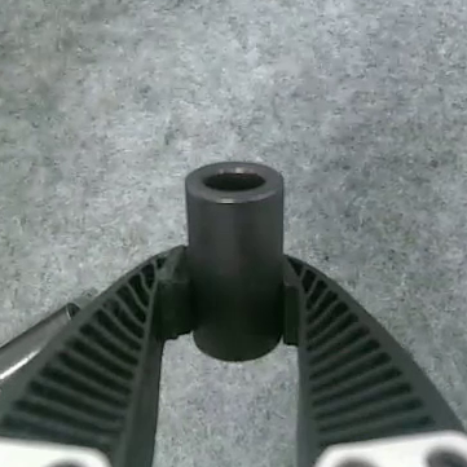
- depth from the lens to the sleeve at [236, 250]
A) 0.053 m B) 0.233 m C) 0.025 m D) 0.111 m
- D
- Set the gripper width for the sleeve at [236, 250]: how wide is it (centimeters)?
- 1.9 cm
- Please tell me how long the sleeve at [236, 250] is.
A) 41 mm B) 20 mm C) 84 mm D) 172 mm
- A
